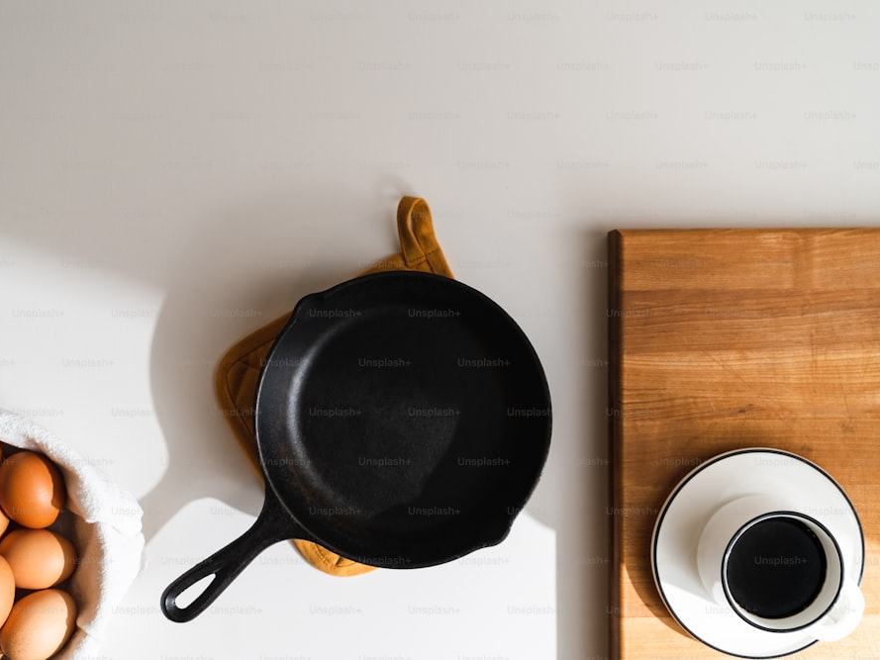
**Width across the black coffee, please. Measure in mm. Digits only.**
66

**Which is bigger, the black skillet handle or the cast iron skillet?**
cast iron skillet

**I'm curious how wide the cast iron skillet is. Measure in mm. Digits only.**
213

**In the actual world, the cast iron skillet seen at x=390, y=428 is how far from the black coffee seen at x=776, y=568, in mm? Digits only.**
263

